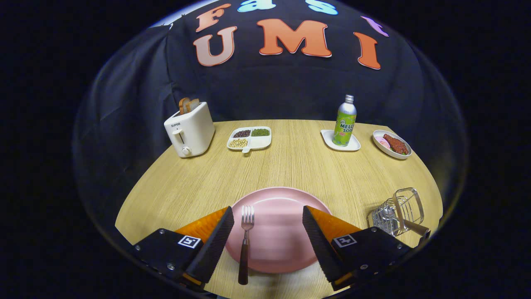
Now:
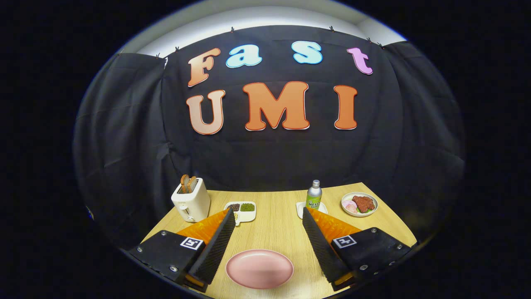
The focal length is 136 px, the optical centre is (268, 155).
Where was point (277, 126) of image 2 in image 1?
[296, 51]
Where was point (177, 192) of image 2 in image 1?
[173, 116]
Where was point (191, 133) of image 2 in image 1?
[196, 70]
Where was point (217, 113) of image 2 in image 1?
[227, 44]
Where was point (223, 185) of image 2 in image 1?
[231, 117]
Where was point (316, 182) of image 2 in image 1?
[350, 95]
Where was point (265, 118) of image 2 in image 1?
[282, 44]
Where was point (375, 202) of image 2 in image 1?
[407, 146]
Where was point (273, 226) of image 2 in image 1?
[294, 155]
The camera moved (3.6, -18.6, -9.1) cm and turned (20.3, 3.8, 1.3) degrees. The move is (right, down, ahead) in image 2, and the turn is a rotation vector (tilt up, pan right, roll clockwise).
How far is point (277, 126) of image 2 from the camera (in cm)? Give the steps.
Match in image 1: (296, 51)
Lens distortion: too large to triangulate
Depth ≈ 69.9 cm
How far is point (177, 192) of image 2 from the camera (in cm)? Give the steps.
Match in image 1: (173, 116)
Lens distortion: too large to triangulate
Depth ≈ 45.9 cm
